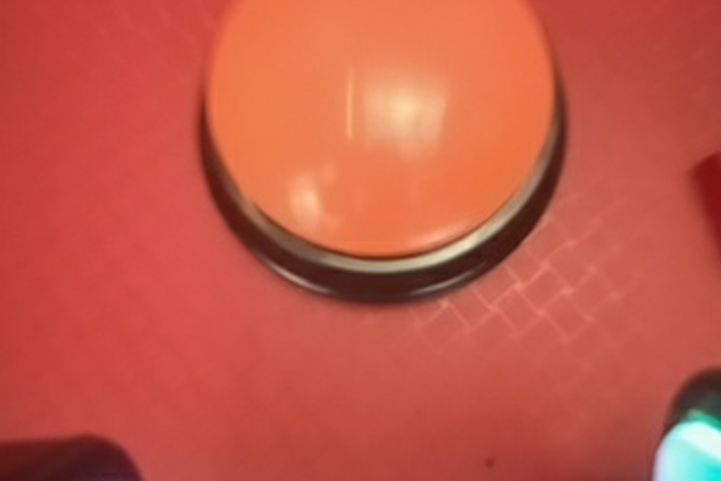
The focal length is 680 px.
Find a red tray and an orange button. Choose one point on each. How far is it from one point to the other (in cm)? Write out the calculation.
Red tray: at (15, 261), depth ≈ 16.2 cm
Orange button: at (381, 91), depth ≈ 13.8 cm
Difference across the image ≈ 9.7 cm
Depth difference = 16.2 − 13.8 = 2.4 cm
Straight-line distance = √(difference across the image² + depth difference²) = √(9.7² + 2.4²) = 10.0 cm
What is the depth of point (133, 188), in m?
0.165
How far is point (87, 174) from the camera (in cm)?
16.5
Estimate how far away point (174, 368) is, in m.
0.159
